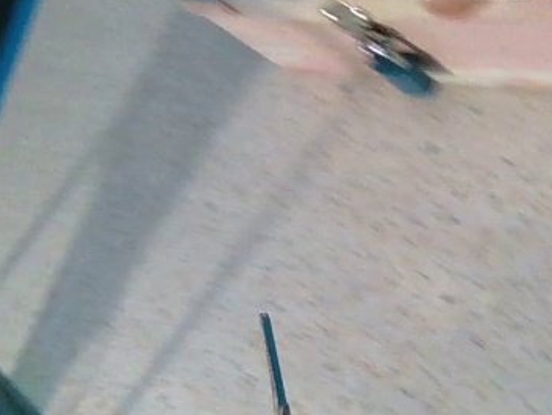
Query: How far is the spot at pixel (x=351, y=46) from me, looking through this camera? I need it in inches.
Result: The depth of the spot at pixel (x=351, y=46) is 11.7 in.
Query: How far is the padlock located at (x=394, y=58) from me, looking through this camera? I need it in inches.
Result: The depth of the padlock located at (x=394, y=58) is 10.8 in.
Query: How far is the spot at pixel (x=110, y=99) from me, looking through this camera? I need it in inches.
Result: The depth of the spot at pixel (x=110, y=99) is 20.3 in.
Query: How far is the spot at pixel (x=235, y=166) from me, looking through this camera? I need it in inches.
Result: The depth of the spot at pixel (x=235, y=166) is 15.4 in.
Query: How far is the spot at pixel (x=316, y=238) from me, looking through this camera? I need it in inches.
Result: The depth of the spot at pixel (x=316, y=238) is 13.1 in.
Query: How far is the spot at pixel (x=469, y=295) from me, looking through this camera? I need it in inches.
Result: The depth of the spot at pixel (x=469, y=295) is 10.5 in.
